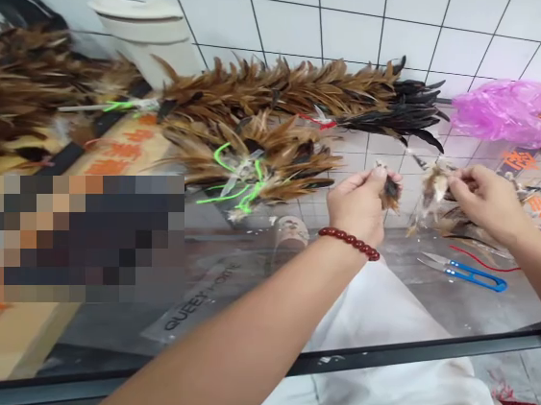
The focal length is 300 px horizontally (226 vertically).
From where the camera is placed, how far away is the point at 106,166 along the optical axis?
490mm

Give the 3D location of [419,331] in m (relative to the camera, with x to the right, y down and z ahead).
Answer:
(0.185, 0.235, 0.381)

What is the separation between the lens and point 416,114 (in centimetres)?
43.9

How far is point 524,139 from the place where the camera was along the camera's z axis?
422 mm

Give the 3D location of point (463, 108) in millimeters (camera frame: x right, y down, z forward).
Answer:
(309, -220, 445)

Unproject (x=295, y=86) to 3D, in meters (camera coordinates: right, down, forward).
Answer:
(0.034, -0.234, 0.493)

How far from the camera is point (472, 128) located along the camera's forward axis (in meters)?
0.453

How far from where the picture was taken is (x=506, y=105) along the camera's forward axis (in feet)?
1.276

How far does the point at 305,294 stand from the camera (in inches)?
10.34

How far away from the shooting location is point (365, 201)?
11.52 inches

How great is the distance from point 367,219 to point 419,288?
0.951 meters

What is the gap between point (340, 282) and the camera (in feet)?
0.892

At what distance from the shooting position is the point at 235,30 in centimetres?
58.0
